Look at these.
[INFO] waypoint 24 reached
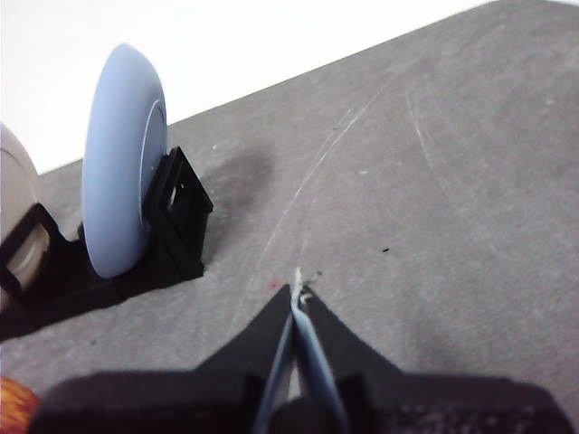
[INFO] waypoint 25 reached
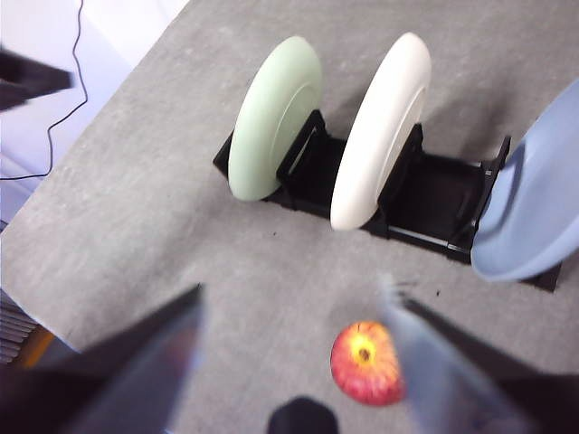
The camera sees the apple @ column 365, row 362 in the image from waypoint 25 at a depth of 14.0 in.
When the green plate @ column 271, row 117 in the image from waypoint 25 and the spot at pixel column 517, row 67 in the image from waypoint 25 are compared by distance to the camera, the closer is the green plate @ column 271, row 117 in the image from waypoint 25.
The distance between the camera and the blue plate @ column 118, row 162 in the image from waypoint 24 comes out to 10.9 in.
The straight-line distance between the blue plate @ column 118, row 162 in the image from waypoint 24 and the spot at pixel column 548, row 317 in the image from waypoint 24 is 11.0 in.
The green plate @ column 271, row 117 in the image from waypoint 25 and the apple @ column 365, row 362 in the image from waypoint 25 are 9.9 in apart.
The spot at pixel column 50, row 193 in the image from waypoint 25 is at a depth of 31.1 in.
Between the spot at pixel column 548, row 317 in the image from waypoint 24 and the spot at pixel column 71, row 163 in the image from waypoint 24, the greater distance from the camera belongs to the spot at pixel column 71, row 163 in the image from waypoint 24.
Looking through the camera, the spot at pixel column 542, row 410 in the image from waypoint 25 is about 2.4 in away.
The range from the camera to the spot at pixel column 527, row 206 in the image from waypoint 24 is 11.5 in.
